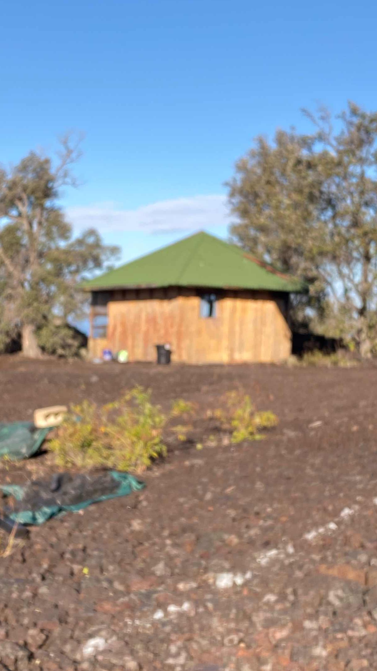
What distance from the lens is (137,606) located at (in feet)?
13.5

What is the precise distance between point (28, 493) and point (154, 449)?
1673 millimetres

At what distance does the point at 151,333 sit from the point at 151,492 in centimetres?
1831

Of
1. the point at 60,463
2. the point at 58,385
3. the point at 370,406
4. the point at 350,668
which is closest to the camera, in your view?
the point at 350,668

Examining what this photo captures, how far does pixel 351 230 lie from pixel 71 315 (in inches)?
424

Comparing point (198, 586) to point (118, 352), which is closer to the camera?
point (198, 586)

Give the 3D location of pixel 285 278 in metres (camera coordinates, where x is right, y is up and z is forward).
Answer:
(3.31, 1.94, 25.49)

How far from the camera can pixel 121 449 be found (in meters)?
7.44

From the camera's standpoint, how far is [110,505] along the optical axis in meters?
6.08

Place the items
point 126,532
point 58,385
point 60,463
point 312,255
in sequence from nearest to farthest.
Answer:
point 126,532, point 60,463, point 58,385, point 312,255

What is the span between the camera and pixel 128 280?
2523 cm

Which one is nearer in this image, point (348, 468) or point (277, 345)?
point (348, 468)

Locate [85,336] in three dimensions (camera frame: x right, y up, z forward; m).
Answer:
(-4.22, -0.03, 30.81)

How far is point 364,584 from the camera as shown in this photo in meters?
4.04

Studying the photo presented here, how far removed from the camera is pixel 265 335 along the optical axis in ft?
81.8

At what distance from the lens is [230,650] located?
3581mm

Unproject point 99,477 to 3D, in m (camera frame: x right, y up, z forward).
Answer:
(-0.78, -1.24, 6.58)

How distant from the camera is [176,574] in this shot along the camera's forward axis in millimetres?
4536

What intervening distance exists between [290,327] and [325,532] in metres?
21.6

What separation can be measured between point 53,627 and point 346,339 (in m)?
21.4

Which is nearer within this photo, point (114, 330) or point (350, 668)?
point (350, 668)

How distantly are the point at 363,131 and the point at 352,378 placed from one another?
10857 mm

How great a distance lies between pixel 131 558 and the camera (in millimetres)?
4825
